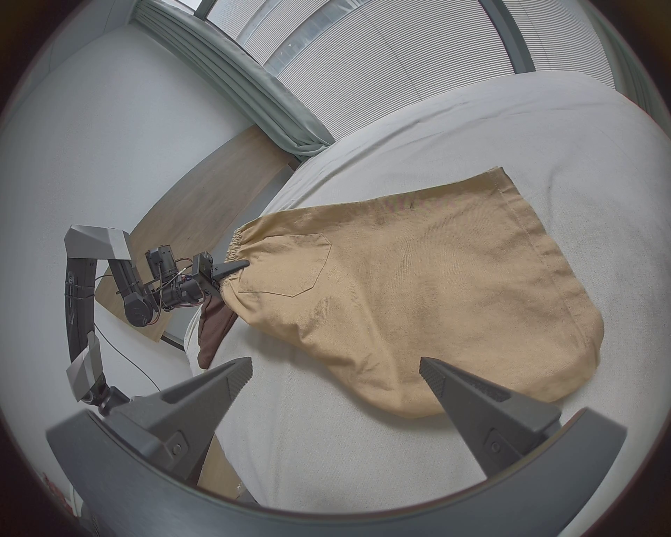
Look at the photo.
What is the distance between the camera and point (247,200)? Tell me briefly.
Answer: The camera is 99 centimeters from point (247,200).
For this image, is point (362,307) less than 36 centimeters away from the camera? True or false?
Answer: true
Range to point (496,296)? Tell me briefly.
Answer: Maybe 12 centimeters.
